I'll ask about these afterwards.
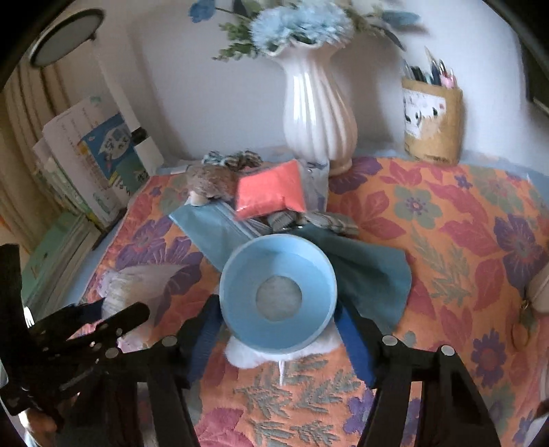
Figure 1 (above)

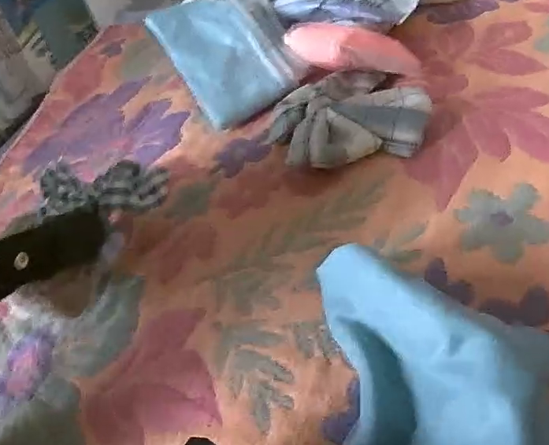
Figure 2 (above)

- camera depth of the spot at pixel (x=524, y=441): 75mm
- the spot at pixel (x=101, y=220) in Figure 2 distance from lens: 185mm
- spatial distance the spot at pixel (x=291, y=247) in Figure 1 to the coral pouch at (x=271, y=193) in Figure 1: 58mm
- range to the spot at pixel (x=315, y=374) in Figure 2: 138mm
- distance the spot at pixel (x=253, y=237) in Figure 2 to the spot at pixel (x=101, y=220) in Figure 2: 61mm
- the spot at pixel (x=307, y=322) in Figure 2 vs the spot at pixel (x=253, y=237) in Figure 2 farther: the spot at pixel (x=253, y=237) in Figure 2
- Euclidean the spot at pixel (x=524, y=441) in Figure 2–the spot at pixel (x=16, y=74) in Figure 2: 609mm
